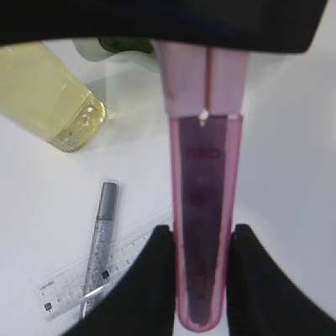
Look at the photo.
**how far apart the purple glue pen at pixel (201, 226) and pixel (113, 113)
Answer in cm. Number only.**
30.6

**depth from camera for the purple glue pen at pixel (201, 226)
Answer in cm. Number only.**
11.1

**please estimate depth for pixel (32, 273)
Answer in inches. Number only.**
15.0

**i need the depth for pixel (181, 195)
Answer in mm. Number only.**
109

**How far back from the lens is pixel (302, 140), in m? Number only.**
0.344

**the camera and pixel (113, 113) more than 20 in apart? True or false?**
false

